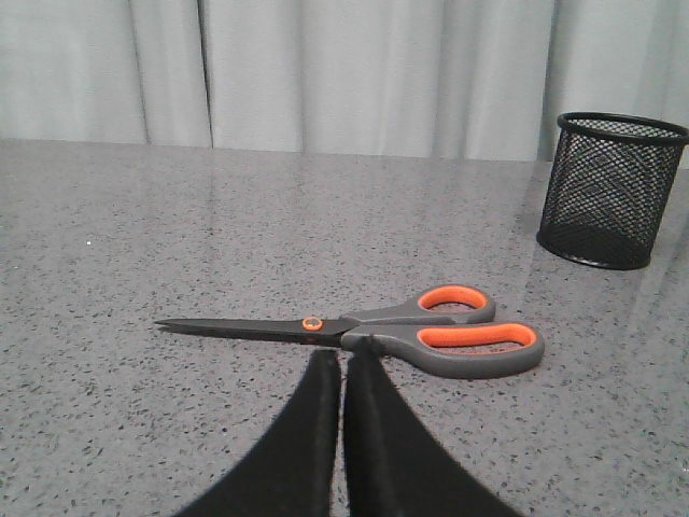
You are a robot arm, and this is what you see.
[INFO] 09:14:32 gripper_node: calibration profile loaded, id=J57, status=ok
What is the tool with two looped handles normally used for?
Cutting things such as paper
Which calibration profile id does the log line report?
J57
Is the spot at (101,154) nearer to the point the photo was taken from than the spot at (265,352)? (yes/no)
no
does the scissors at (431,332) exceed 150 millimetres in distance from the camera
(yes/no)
yes
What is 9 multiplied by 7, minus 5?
58
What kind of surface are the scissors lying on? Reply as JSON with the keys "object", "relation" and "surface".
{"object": "scissors", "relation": "on", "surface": "speckled grey surface"}
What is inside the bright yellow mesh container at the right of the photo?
The mesh container is black, not bright yellow, and nothing can be seen inside it.
